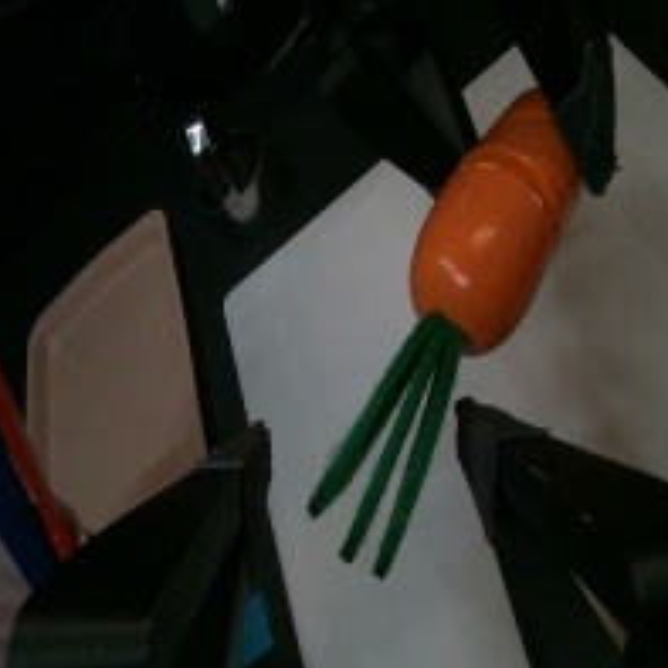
What's the z-distance of the white plate seen at <110, 354> from the camera? (Unit: millimetres)
396 mm
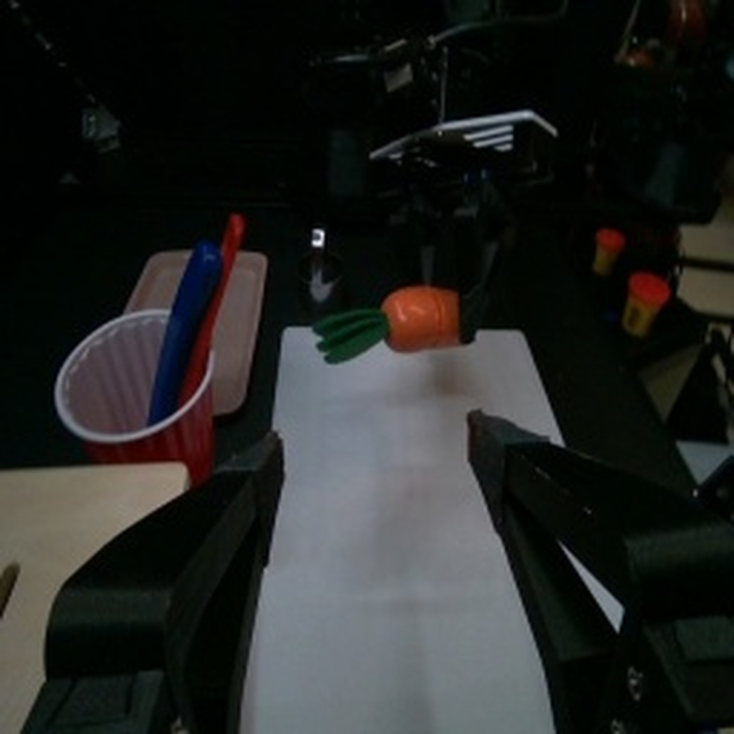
What's the z-distance of the spot at <325, 649> from the camera? (Unit: millimetres)
301 mm
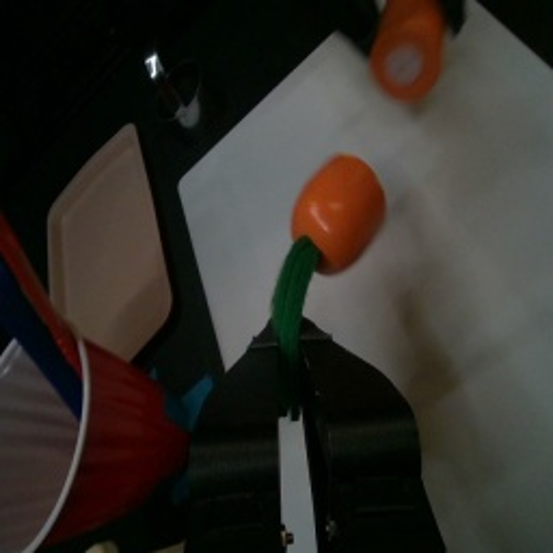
What's the z-distance of the spot at <57, 357> from the camera? (Unit: millimetres)
182 mm
